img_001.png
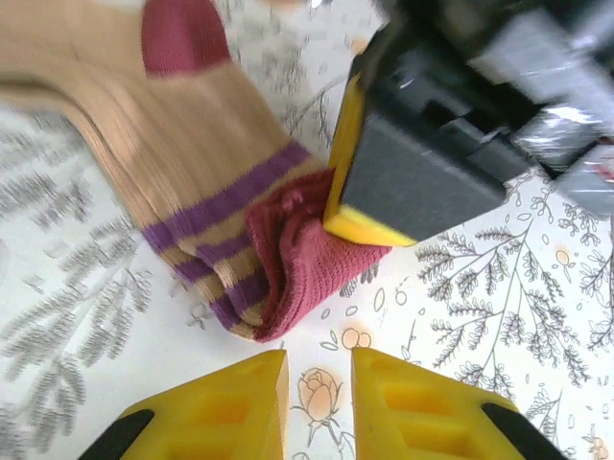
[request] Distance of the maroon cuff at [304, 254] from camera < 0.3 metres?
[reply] yes
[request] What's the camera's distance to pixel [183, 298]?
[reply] 0.147 metres
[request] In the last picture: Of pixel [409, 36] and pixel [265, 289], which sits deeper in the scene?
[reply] pixel [265, 289]
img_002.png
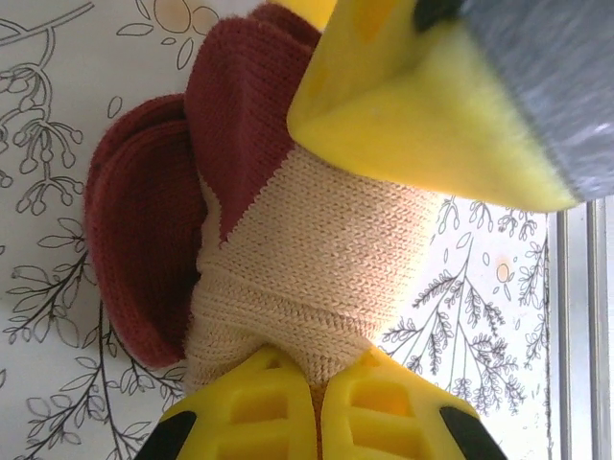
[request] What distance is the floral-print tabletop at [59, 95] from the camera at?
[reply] 0.100 metres
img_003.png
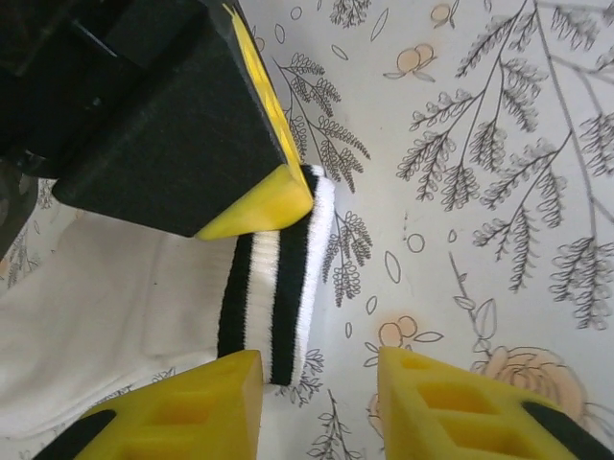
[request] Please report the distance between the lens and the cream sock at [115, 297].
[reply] 0.174 metres
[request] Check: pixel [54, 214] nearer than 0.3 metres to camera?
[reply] yes
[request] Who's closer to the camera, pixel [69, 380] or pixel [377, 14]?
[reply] pixel [377, 14]
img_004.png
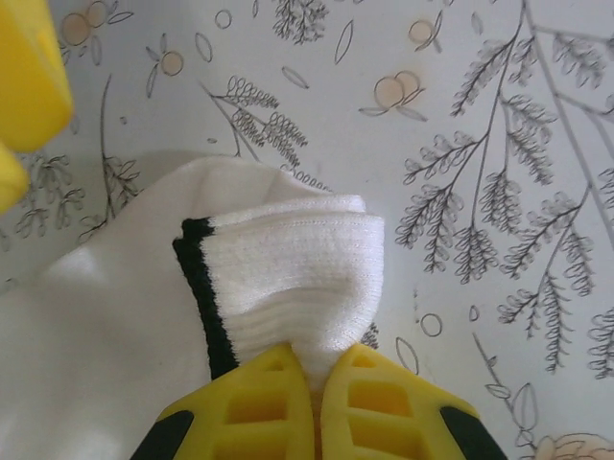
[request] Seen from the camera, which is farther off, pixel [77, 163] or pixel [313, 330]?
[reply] pixel [77, 163]
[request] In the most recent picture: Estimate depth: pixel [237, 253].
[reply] 0.088 metres
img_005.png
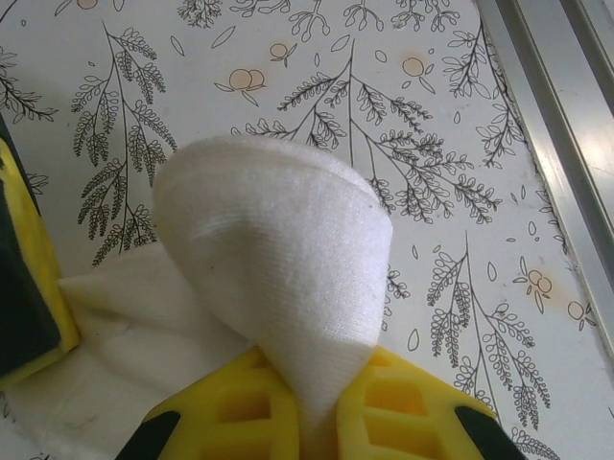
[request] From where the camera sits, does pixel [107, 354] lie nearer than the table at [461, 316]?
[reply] yes
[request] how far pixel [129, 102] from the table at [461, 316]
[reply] 0.142 metres
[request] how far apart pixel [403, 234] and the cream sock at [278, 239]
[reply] 0.074 metres
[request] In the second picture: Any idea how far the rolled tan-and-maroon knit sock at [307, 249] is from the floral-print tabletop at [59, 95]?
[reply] 0.084 metres
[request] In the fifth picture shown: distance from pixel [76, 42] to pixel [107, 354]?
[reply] 0.122 metres
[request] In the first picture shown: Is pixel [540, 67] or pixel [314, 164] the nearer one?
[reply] pixel [540, 67]
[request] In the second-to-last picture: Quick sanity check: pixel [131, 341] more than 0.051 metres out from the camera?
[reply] yes
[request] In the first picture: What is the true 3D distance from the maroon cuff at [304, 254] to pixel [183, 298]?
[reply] 0.053 metres
